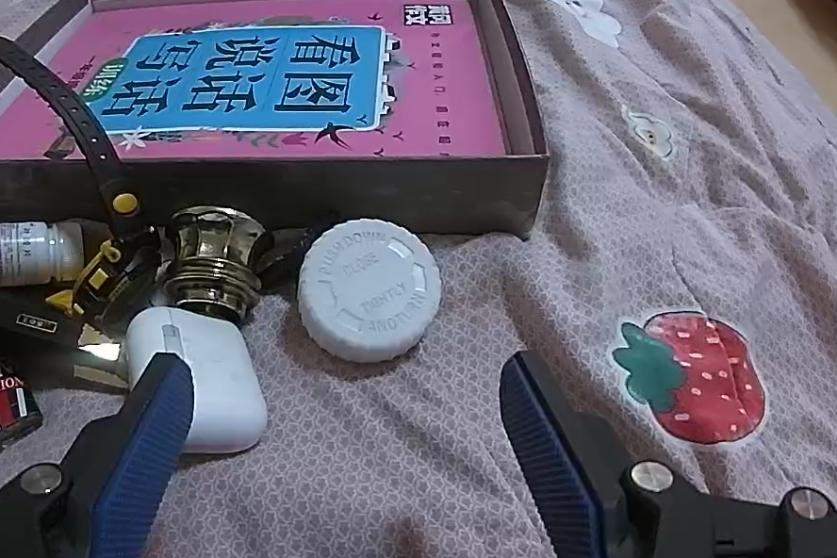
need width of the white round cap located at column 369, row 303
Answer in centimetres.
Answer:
5.0
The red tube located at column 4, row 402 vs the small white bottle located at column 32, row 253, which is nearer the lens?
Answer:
red tube
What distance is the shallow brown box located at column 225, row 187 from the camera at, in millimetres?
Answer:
223
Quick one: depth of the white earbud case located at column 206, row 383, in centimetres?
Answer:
17.4
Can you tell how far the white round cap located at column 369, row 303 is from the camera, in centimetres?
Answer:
19.4
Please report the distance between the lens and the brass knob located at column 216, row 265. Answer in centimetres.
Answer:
20.7
